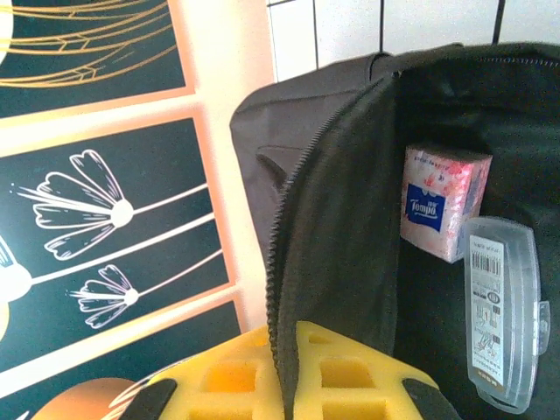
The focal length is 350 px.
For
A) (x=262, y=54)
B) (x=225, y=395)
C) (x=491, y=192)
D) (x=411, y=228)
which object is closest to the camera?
(x=225, y=395)

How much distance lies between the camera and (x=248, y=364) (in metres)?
0.070

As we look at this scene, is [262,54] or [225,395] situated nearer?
[225,395]

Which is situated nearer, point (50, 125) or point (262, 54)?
point (50, 125)

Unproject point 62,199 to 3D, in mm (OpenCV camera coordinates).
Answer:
(-294, -20, 464)

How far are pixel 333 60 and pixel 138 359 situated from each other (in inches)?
22.63

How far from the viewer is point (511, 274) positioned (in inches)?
7.16

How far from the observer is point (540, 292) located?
0.178 meters

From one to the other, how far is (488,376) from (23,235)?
1.763ft

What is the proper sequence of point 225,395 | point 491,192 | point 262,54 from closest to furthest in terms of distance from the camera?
1. point 225,395
2. point 491,192
3. point 262,54

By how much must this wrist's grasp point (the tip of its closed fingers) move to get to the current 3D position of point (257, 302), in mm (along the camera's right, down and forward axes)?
(-46, 142, 594)

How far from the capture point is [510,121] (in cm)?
17.6

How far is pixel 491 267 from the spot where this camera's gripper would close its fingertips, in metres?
0.151

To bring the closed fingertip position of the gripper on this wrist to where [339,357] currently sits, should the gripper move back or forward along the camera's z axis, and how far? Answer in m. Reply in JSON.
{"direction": "back", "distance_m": 0.023}

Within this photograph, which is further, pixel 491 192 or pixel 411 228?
pixel 411 228

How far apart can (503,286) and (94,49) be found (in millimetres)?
483

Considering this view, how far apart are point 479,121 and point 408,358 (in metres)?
0.196

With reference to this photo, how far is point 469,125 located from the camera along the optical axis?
19.3cm

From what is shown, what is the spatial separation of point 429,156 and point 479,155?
1.03 inches

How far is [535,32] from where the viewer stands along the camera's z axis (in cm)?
19.0

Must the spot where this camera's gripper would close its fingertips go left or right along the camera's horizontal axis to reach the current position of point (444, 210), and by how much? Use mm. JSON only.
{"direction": "right", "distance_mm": 94}

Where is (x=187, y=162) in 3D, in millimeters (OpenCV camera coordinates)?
(-139, -78, 521)

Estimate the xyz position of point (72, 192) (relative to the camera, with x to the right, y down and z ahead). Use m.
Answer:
(-0.282, -0.028, 0.466)

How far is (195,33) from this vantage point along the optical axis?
45.8 centimetres

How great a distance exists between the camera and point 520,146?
0.175 meters

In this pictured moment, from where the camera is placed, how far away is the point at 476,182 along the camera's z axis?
7.44 inches

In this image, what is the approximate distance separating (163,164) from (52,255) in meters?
0.200
